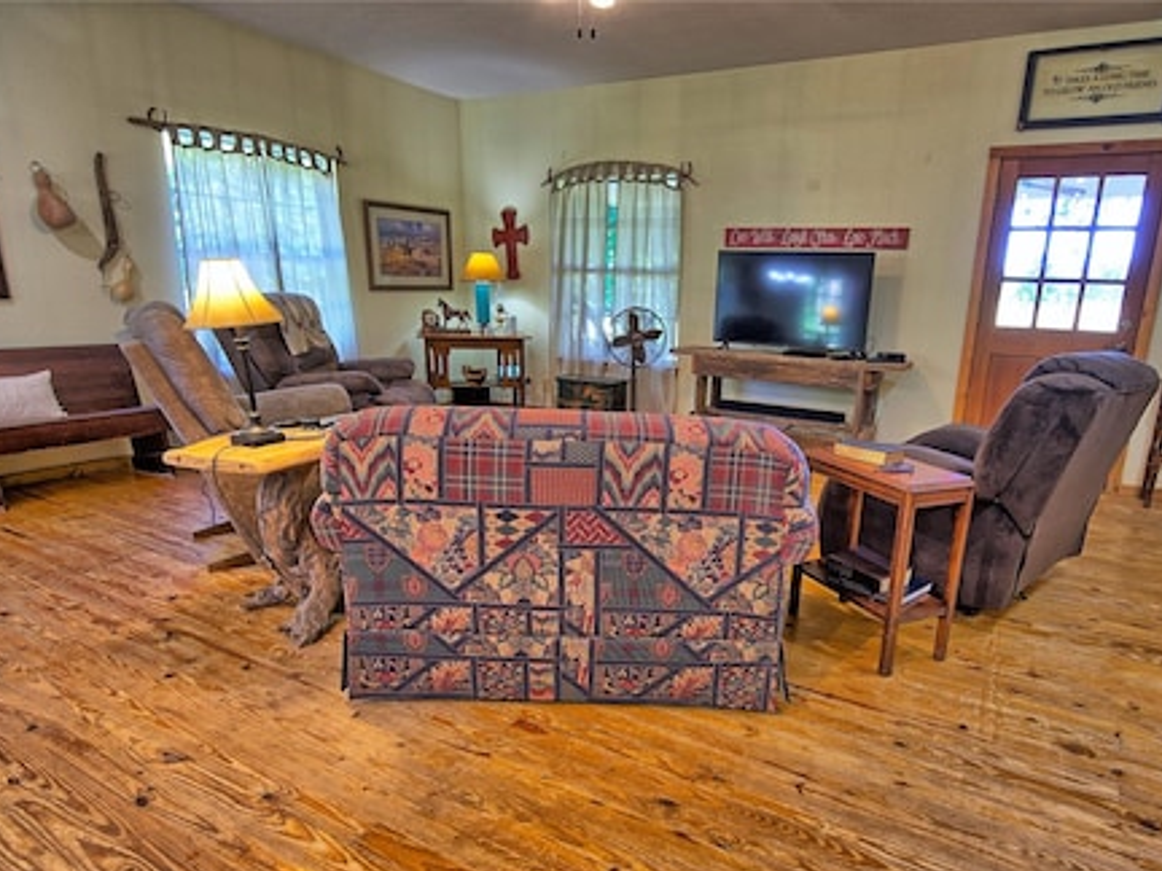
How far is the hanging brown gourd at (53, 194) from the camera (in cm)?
369.4
